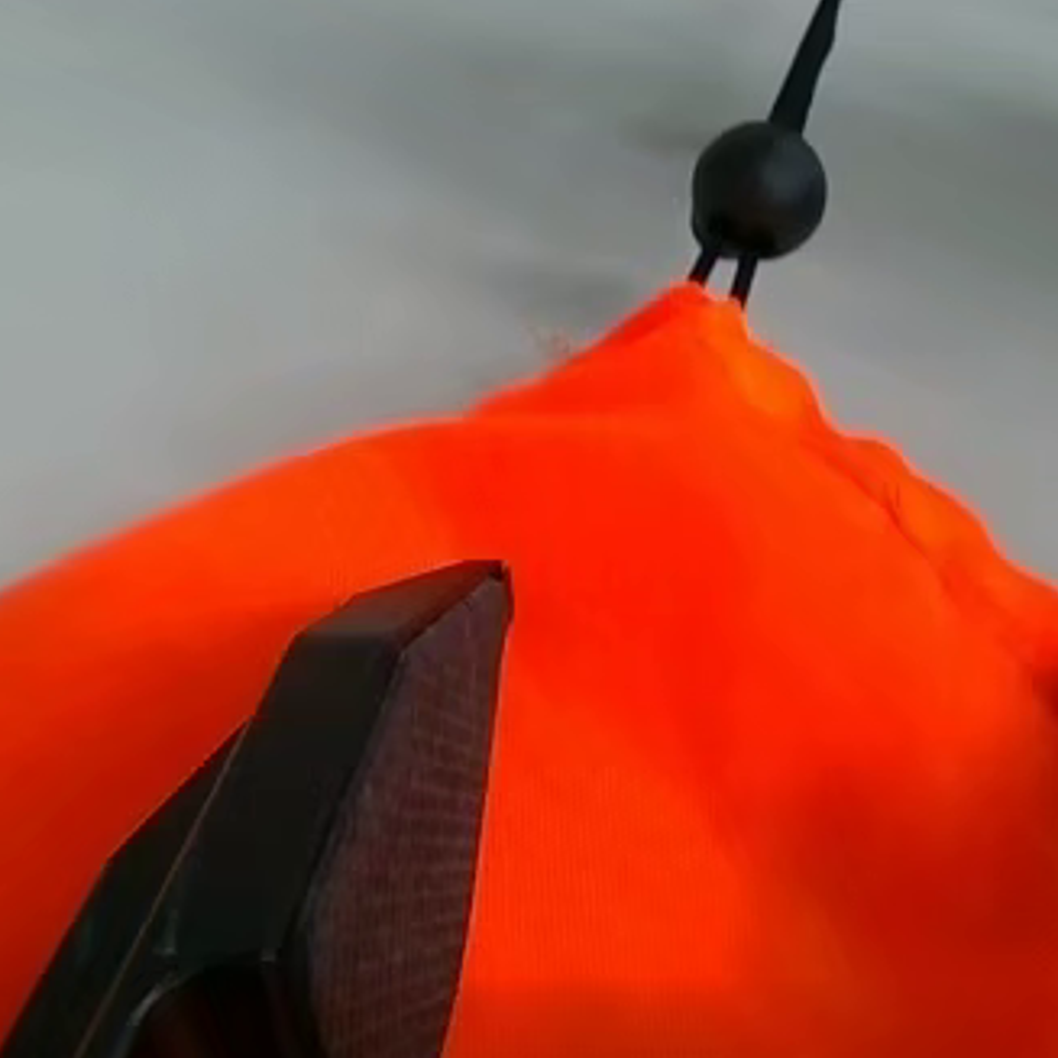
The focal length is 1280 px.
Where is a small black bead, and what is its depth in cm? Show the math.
Location: (761, 186)
Edges: (760, 121), (760, 257)
Size in pixels = 257 - 121 = 136 px
True size ≈ 1.5 cm
Distance = focal length × true size / size in pixels = 1280 × 1.5 / 136 = 14.1 cm
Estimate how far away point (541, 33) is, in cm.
21.5
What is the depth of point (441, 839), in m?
0.080
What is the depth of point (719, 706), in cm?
10.9
